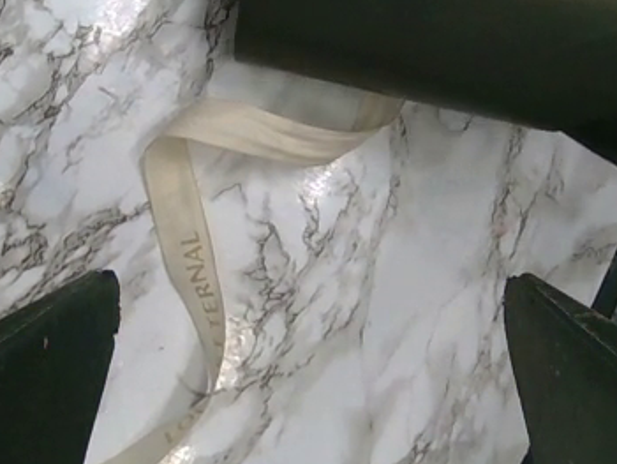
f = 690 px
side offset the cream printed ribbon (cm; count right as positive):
-5.0
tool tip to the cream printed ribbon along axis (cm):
16.9
